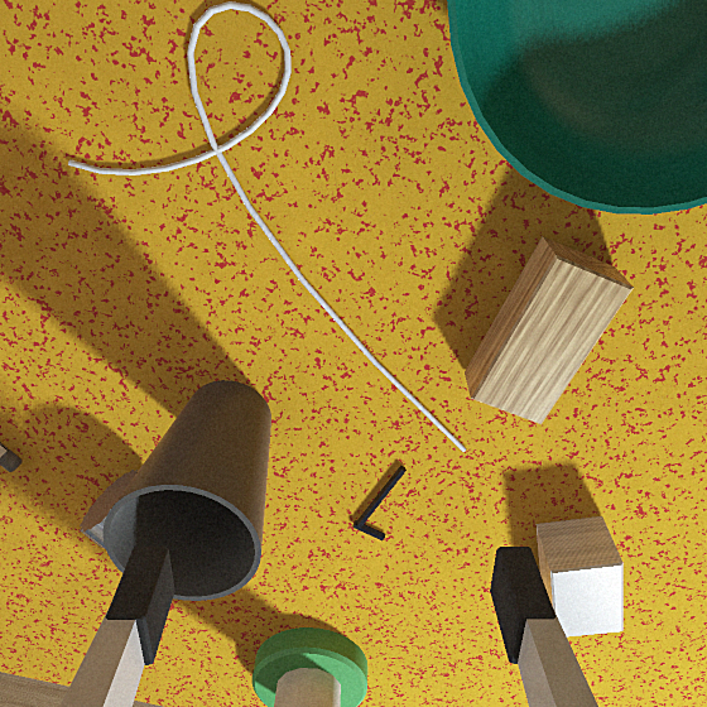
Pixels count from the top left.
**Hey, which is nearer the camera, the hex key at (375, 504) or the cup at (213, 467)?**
The closer one is the cup.

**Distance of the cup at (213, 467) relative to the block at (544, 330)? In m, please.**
roughly 0.177 m

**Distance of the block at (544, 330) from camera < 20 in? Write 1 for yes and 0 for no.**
1

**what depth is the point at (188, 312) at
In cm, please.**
I'd estimate 35.6 cm.

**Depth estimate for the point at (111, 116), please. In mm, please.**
It's roughly 306 mm from the lens.

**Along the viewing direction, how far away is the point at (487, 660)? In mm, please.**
About 492 mm from the camera.

